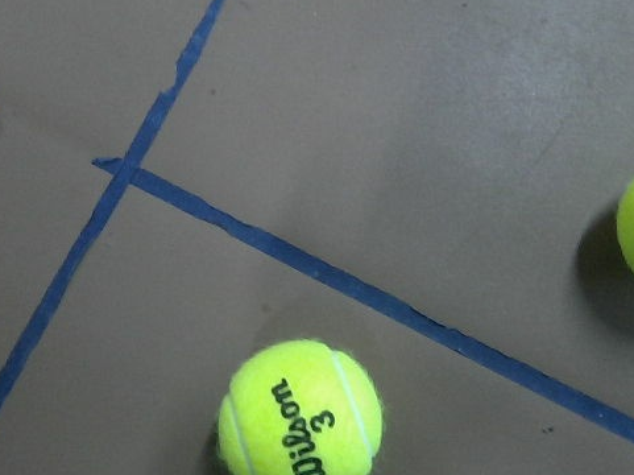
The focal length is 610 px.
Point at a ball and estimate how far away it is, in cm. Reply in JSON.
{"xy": [299, 412], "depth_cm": 23.4}
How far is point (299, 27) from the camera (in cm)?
32.2
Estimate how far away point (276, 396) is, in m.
0.24
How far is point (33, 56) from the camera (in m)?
0.33
